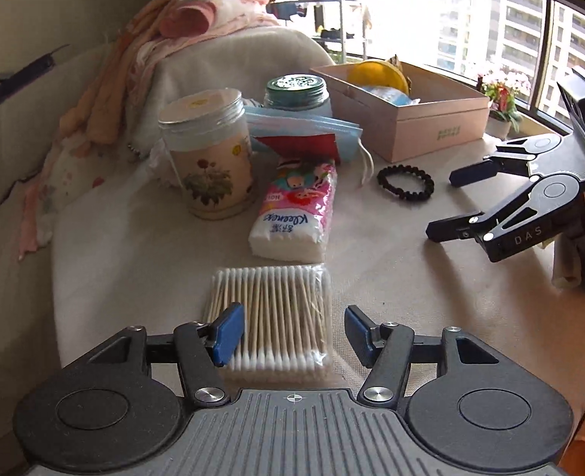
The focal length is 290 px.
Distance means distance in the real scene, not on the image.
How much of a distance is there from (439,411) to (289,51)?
471 mm

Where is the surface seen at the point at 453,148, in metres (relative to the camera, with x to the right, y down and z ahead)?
(0.213, -0.120, 0.325)

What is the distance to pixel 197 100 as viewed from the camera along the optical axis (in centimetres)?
21.9

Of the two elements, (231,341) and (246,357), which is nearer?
(231,341)

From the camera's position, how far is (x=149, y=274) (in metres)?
0.22

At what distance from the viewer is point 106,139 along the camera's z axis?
0.36m

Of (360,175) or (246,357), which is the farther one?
(360,175)

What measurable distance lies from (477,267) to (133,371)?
0.24 meters

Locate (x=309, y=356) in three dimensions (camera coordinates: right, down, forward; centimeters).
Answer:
(0.9, 6.4, 14.6)

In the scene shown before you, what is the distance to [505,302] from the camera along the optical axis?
0.17 m

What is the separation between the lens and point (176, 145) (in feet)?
0.67

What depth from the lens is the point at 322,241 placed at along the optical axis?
20.6 centimetres

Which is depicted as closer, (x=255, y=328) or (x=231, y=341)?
(x=231, y=341)

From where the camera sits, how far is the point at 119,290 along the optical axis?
0.698ft

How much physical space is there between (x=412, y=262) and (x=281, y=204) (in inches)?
4.44

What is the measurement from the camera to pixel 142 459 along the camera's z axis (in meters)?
0.04

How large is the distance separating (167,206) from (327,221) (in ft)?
0.56
